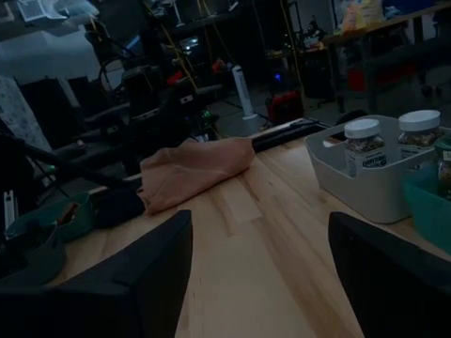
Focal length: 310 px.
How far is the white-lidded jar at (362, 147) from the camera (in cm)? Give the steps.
Physical size: about 5.0 cm
Opposite edges: (345, 149), (385, 145)
Size in the image = sqrt((385 - 345)^2 + (149 - 145)^2) = 40 px
Depth = focal length * physical size / size in the image = 310 * 5.0 / 40 = 38.8 cm
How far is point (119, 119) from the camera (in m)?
1.098
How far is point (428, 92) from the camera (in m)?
3.147
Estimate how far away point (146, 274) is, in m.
0.063
